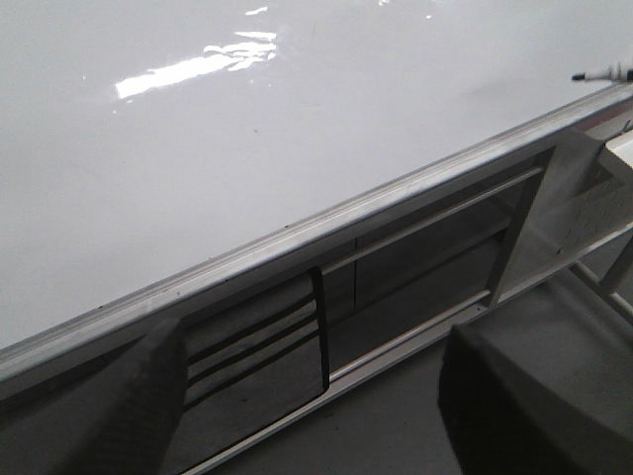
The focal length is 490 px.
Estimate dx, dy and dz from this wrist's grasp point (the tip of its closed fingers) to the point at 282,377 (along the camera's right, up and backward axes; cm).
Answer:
(-4.0, -15.4, -45.8)

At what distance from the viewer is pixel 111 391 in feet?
0.261

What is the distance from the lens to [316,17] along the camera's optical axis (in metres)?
0.341

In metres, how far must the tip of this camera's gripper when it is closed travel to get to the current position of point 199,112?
0.241

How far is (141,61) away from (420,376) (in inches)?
40.86

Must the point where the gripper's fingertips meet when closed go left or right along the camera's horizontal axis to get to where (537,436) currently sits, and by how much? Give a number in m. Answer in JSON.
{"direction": "right", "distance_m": 0.033}

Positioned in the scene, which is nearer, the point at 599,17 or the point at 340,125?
the point at 340,125

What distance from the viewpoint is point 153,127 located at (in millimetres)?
311

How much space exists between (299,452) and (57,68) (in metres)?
0.965

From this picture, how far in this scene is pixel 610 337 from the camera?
3.981 ft

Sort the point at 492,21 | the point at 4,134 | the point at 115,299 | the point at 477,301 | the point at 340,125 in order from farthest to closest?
the point at 477,301
the point at 492,21
the point at 340,125
the point at 115,299
the point at 4,134

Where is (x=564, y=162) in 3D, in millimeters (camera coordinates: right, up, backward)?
(286, 64, -569)

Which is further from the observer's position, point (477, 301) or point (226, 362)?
point (477, 301)

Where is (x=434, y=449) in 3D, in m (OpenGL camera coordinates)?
(0.249, -0.491, -1.043)

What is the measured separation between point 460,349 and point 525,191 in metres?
0.542

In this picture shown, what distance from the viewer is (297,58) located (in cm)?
34.1

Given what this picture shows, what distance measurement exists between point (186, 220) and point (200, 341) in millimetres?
157

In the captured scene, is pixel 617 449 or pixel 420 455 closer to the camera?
pixel 617 449

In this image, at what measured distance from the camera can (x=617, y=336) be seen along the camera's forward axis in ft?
3.984

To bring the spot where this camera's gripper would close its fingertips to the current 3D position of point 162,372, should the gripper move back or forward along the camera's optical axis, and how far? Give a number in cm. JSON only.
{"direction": "back", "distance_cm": 2.1}

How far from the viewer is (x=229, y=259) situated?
1.144ft

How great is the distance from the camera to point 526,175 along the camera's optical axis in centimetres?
54.8

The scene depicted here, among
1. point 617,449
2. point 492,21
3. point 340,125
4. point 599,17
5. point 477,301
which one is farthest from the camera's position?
point 477,301

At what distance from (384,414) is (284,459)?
23.8 centimetres

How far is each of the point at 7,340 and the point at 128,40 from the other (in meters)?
0.198

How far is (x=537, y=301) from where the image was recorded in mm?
1289

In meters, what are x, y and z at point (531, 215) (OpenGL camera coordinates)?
(0.271, 0.003, -0.619)
